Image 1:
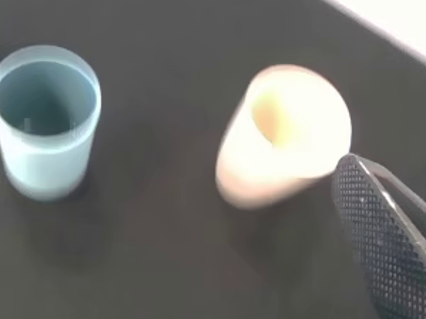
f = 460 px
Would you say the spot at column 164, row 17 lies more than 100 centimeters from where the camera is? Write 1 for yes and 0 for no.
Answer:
0
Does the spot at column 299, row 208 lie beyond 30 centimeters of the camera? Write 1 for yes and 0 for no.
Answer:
1
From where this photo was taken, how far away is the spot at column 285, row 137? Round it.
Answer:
It's roughly 40 centimeters from the lens.
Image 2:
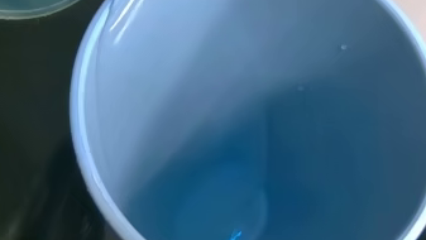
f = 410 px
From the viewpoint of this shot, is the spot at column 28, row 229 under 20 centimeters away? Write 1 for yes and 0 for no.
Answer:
1
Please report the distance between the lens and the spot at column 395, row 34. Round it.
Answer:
It's about 9 centimeters away.
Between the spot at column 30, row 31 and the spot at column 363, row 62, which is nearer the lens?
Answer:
Looks like the spot at column 363, row 62.
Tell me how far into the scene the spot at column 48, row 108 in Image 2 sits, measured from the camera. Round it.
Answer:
It's 24 centimeters away.
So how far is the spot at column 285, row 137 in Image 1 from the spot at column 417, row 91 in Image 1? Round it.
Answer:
Close to 22 centimeters.
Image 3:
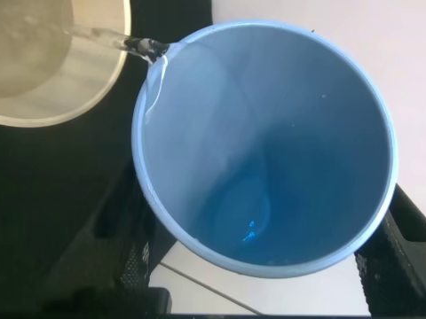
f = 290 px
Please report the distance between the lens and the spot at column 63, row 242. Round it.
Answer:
It's 24 centimeters away.
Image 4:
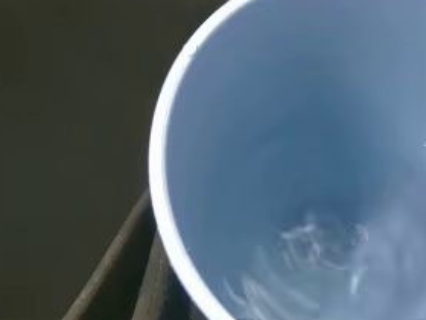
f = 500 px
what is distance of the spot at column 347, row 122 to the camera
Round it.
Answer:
Approximately 12 centimeters.
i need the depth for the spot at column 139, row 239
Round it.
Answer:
Looks like 10 centimeters.
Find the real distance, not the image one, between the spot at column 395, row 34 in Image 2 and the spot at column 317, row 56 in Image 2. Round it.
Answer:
About 2 centimeters, straight-line.
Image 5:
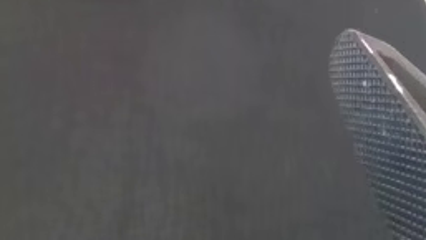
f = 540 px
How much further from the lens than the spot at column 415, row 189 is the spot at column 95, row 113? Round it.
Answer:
Something like 25 centimeters.
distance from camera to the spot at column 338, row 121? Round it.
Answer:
Roughly 39 centimeters.
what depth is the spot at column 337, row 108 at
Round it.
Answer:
Estimated at 40 centimeters.
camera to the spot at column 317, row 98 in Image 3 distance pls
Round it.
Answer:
Looks like 10 centimeters.
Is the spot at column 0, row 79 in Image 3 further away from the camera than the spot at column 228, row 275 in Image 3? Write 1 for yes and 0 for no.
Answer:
0
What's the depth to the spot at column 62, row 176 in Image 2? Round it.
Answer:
It's roughly 9 centimeters from the lens.
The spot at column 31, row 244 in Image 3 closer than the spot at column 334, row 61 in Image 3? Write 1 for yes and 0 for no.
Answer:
0
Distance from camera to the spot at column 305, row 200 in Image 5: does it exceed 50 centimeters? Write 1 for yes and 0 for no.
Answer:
0
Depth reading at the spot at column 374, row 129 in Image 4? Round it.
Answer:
The depth is 12 centimeters.
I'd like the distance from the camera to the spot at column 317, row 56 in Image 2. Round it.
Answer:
Depth: 11 centimeters.
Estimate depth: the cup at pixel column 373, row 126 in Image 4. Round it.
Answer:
Close to 12 centimeters.
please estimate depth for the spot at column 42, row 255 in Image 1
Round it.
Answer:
34 centimeters.
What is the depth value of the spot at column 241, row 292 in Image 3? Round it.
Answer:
Somewhere near 34 centimeters.
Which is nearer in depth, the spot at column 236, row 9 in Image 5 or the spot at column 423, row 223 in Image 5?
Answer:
Looks like the spot at column 423, row 223 in Image 5.
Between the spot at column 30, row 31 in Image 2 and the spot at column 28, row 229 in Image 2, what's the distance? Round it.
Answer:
~16 centimeters
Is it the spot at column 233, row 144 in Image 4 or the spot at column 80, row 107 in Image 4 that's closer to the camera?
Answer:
That would be the spot at column 233, row 144 in Image 4.
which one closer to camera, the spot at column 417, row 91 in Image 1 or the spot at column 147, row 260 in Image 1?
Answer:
It's the spot at column 147, row 260 in Image 1.
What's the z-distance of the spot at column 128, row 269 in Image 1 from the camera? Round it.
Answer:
I'd say 36 centimeters.
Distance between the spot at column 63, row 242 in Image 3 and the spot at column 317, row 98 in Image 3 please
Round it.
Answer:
The distance is about 23 centimeters.
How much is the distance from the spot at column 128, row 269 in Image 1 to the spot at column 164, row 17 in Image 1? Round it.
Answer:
The distance is about 26 centimeters.
